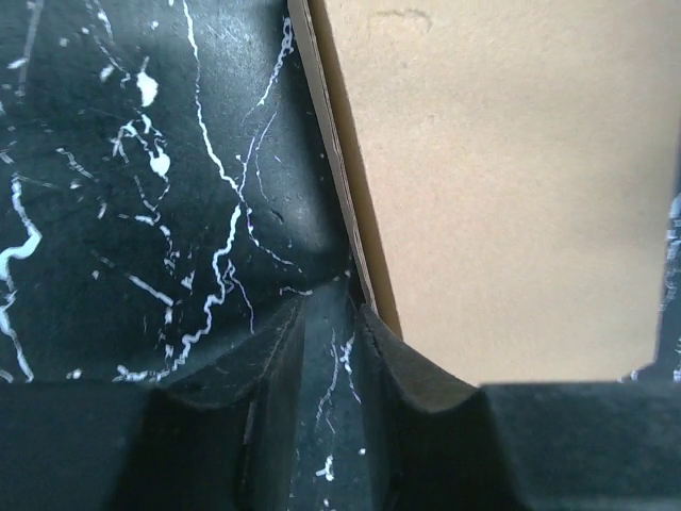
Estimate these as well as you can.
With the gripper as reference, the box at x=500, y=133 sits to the right.
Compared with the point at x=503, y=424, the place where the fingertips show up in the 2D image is higher.
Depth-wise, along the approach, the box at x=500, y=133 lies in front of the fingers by 33 mm.
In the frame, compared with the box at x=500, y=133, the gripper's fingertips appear lower.
